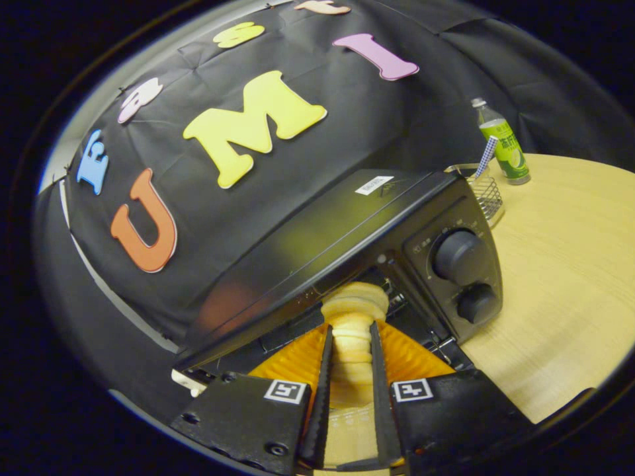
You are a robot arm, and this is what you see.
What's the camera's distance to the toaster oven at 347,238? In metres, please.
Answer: approximately 0.113 m
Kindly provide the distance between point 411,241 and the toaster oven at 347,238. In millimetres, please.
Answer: approximately 33 mm
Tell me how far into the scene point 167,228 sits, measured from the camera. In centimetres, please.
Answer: approximately 52.9 cm
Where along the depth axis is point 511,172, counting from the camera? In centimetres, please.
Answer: approximately 25.2 cm
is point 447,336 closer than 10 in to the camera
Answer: yes
